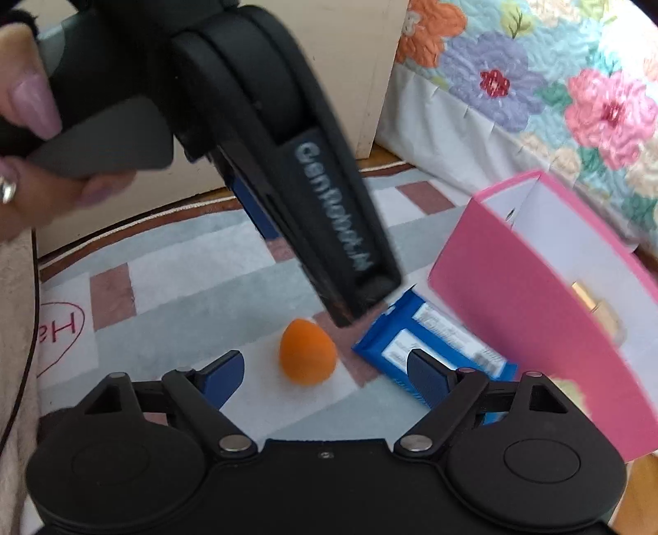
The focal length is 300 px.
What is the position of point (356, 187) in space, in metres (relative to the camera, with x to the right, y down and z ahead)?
(0.007, -0.022, 0.066)

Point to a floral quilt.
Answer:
(575, 82)

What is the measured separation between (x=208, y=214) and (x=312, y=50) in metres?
0.21

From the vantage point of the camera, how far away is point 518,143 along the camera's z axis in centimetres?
34.0

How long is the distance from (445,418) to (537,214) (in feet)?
1.25

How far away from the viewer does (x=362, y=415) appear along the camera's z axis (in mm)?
205

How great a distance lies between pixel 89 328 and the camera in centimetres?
20.4

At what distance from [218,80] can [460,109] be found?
0.44m

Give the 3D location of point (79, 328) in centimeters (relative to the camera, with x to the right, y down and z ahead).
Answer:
(-21.5, 3.8, 20.1)

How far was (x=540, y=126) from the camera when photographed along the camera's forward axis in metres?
0.31

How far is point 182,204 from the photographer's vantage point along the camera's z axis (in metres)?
0.31

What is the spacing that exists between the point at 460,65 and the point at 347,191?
424 millimetres

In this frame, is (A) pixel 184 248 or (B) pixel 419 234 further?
(B) pixel 419 234

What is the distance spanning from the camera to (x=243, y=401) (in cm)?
19.8

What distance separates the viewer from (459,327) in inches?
9.48

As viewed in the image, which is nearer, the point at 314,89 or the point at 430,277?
the point at 314,89

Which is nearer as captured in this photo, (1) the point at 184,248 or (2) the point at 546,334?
(2) the point at 546,334

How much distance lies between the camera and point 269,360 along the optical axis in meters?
0.22
